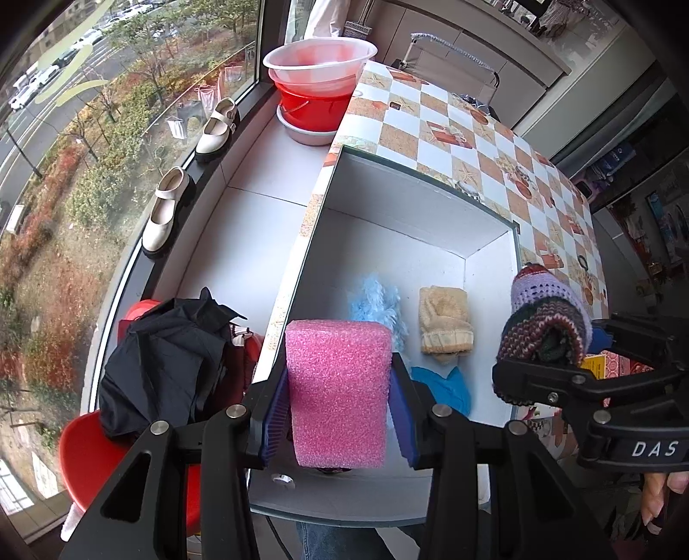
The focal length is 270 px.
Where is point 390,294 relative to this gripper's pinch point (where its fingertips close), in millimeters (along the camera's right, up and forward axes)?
(46, 34, 99)

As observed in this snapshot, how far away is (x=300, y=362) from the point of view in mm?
105

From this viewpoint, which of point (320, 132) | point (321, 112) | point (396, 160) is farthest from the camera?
point (320, 132)

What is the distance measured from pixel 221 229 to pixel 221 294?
0.755 ft

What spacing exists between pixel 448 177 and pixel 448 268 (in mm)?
168

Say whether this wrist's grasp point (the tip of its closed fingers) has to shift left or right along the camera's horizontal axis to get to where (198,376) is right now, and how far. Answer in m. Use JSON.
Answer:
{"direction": "left", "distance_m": 0.214}

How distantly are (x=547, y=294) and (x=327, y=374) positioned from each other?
0.124 metres

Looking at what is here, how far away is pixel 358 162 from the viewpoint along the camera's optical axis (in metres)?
0.218

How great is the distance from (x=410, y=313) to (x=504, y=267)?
4.65 inches

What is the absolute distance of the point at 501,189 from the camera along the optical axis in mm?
400

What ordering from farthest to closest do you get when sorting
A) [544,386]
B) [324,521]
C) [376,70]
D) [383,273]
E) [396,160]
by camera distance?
[376,70] > [396,160] > [383,273] > [324,521] > [544,386]

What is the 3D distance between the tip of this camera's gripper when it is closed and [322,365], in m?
0.027

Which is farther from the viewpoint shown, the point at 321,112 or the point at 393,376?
the point at 321,112

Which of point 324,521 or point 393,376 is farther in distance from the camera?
point 324,521

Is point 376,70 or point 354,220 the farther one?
point 376,70

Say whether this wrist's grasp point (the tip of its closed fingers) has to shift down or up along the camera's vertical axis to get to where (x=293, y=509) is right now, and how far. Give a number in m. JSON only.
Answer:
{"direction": "down", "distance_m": 0.105}

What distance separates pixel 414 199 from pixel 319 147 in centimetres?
95.5

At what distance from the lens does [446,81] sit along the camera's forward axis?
755 mm

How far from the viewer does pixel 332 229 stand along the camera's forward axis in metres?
0.288

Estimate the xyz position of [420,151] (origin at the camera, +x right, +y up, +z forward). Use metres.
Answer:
(0.133, 0.229, 0.368)

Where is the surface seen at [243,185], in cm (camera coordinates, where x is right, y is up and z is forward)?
(-35.4, 40.7, 89.5)

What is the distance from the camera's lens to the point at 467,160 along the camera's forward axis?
1.299 feet

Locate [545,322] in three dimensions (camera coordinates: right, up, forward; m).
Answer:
(0.090, -0.012, 0.088)

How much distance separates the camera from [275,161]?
3.136ft

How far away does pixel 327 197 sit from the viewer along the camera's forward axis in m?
0.276

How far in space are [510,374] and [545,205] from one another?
22.23 inches

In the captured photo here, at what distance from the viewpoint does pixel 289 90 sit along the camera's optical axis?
27.58 inches
